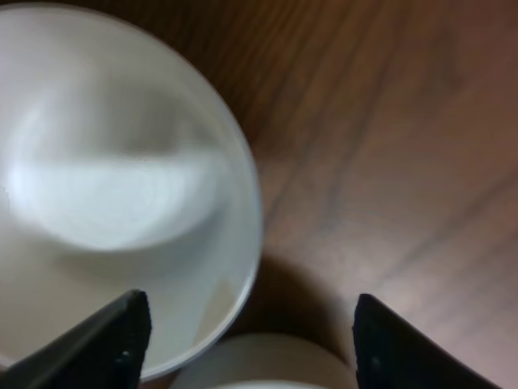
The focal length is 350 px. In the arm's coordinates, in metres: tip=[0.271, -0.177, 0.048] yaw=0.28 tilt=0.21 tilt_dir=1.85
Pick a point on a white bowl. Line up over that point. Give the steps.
White bowl: pixel (38, 80)
Going straight down, the gripper lands at: (247, 243)
Error right in the picture ≈ -0.078 m
Error up in the picture ≈ 0.067 m
Picture right, in the arm's axes = (cos(yaw), sin(yaw)) = (cos(0.28), sin(0.28)) = (0.961, 0.276)
Picture up, in the arm's axes = (-sin(yaw), cos(yaw)) = (-0.276, 0.961)
Move = error right × picture right + error up × picture up = -0.078 × (0.961, 0.276) + 0.067 × (-0.276, 0.961) = (-0.093, 0.043) m
Goal = tip + move = (0.271, -0.177) + (-0.093, 0.043) = (0.178, -0.134) m
Distance to move = √((-0.093)² + 0.043²) = 0.102 m
Lined up already (within 0.02 m)? 0.102 ≥ 0.02, so no
